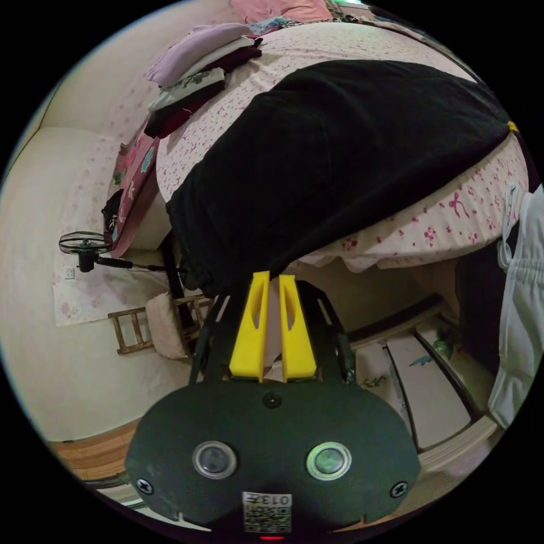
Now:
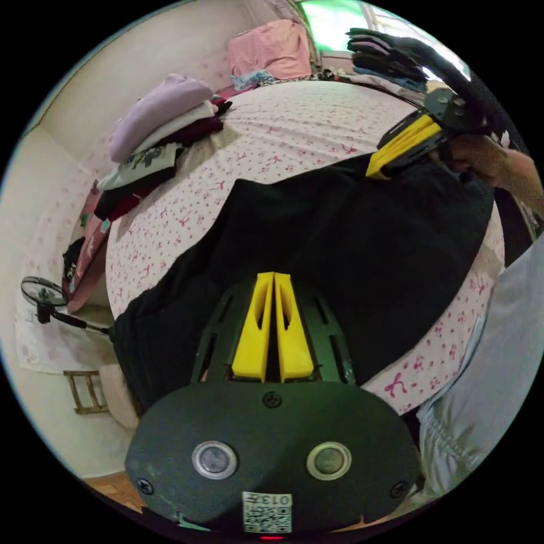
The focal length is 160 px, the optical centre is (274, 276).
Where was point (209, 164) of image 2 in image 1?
[257, 74]
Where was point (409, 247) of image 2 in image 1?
[431, 103]
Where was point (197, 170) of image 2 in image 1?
[246, 80]
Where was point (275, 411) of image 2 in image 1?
on the gripper
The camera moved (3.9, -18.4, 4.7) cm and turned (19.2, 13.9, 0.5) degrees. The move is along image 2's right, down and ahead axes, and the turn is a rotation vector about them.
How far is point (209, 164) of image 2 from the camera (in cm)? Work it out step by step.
Match in image 1: (257, 74)
Lens distortion: too large to triangulate
Depth ≈ 32.4 cm
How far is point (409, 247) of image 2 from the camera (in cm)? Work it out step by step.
Match in image 1: (431, 103)
Lens distortion: too large to triangulate
Depth ≈ 15.1 cm
